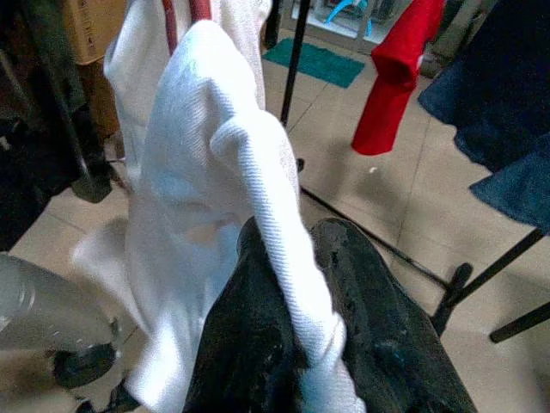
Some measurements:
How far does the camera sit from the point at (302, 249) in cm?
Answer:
Approximately 6.2 centimetres.
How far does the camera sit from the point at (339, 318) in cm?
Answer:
Approximately 6.1 centimetres.
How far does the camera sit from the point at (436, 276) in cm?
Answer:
Approximately 97.4 centimetres.
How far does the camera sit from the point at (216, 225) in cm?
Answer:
Approximately 12.8 centimetres.
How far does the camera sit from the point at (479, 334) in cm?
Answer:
Approximately 89.1 centimetres.
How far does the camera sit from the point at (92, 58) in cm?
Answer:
Approximately 87.5 centimetres.
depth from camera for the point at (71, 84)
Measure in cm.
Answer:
Approximately 86.3 centimetres.
